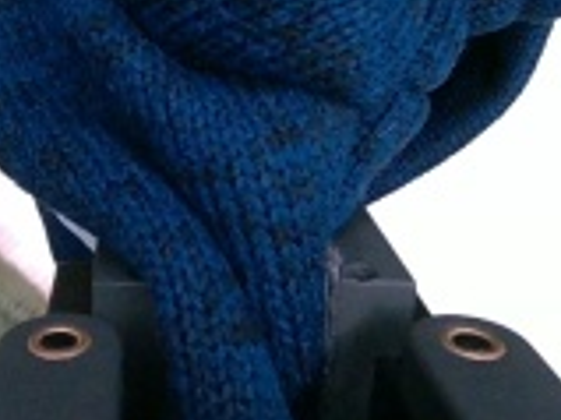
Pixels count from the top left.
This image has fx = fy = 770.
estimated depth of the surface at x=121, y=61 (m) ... 0.079
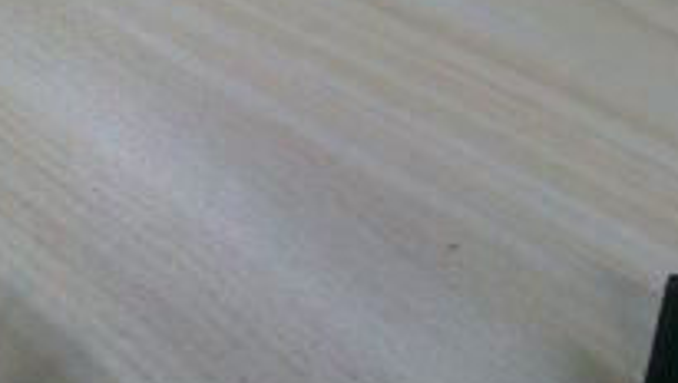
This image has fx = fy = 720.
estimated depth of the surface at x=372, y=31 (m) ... 0.137
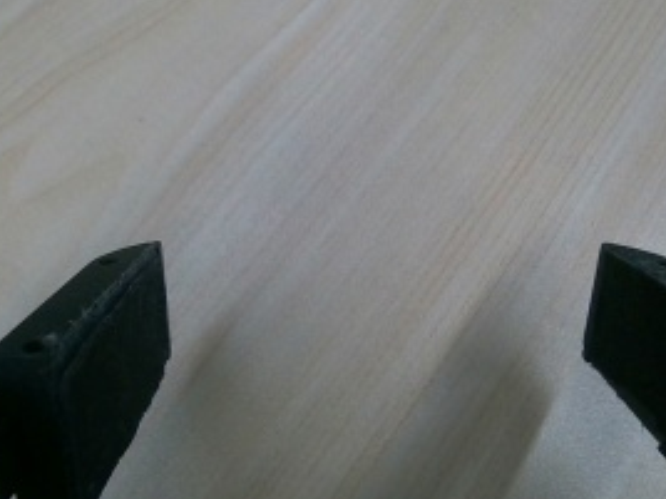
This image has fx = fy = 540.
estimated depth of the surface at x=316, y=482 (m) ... 0.106
